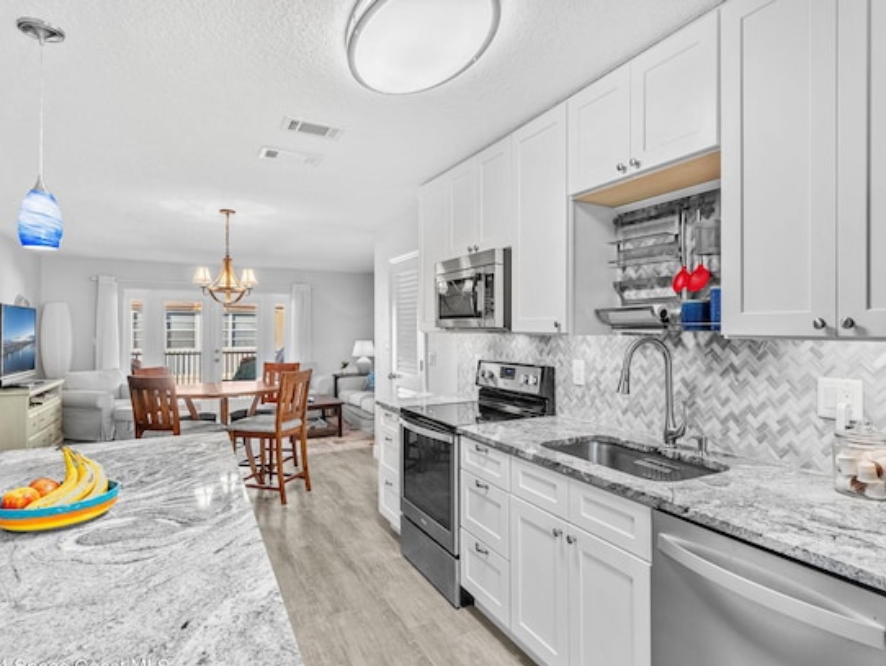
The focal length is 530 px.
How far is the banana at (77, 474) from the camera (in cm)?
140.2
